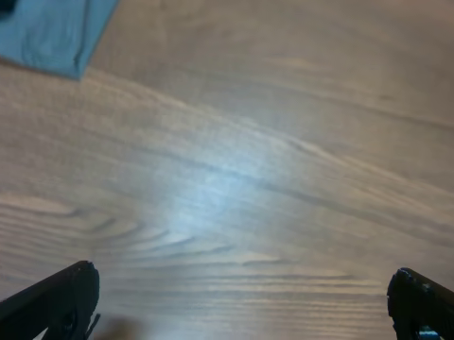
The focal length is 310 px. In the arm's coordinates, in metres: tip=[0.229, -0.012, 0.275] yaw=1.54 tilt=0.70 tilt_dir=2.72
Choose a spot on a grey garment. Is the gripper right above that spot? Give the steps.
Grey garment: at (57, 33)
Going straight down, the gripper lands at: (169, 239)
Gap right in the image ≈ -0.133 m
Gap up in the image ≈ 0.215 m
Image right, in the arm's axes = (cos(yaw), sin(yaw)) = (cos(1.54), sin(1.54)) = (0.031, 1.000)
Image up, in the arm's axes = (-sin(yaw), cos(yaw)) = (-1.000, 0.031)
Move = gap right × image right + gap up × image up = -0.133 × (0.031, 1.000) + 0.215 × (-1.000, 0.031) = (-0.219, -0.126) m
Target = tip + move = (0.229, -0.012) + (-0.219, -0.126) = (0.010, -0.138) m
Length of the move = √((-0.219)² + (-0.126)²) = 0.253 m
Lined up (within 0.02 m)? 0.253 ≥ 0.02, so no
